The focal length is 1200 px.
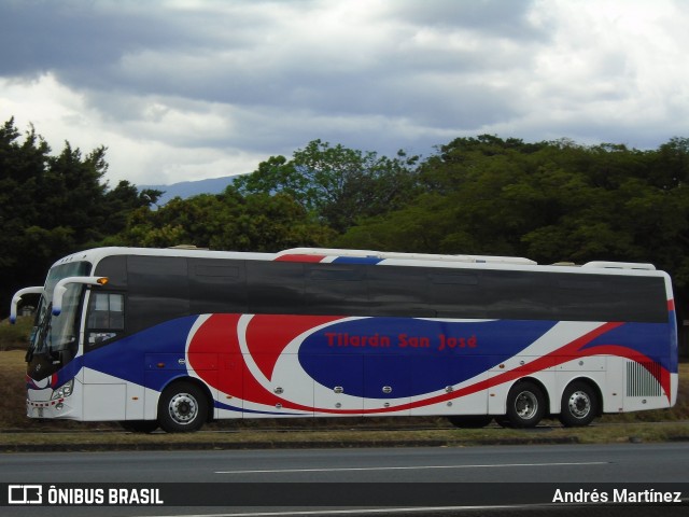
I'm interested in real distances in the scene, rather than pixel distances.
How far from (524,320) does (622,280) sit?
116 inches

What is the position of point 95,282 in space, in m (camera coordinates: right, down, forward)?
(-4.59, 0.45, 22.11)

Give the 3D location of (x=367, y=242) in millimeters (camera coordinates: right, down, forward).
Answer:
(1011, -682, 52406)

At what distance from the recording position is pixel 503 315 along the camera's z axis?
26.2 metres

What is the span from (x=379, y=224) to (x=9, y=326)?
66.7ft

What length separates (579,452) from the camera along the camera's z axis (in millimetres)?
18391

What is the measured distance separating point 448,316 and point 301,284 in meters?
3.48

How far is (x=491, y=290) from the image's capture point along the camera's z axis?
1028 inches

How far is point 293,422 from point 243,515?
18.1 metres

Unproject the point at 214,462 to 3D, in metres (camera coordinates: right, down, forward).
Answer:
(-1.73, 2.72, 15.97)

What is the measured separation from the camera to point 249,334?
23781 millimetres

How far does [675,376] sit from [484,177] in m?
23.7

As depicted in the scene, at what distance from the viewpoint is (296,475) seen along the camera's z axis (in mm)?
13953

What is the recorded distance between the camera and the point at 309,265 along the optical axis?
24.5 meters

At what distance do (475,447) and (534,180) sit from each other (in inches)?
1200

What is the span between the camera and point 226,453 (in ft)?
59.2

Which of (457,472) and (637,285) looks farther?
(637,285)

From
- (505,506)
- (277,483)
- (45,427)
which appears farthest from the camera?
(45,427)

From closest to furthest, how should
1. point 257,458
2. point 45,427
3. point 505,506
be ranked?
point 505,506 < point 257,458 < point 45,427

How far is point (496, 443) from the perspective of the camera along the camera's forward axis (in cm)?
2083

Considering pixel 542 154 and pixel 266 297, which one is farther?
pixel 542 154

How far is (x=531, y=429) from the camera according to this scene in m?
25.0
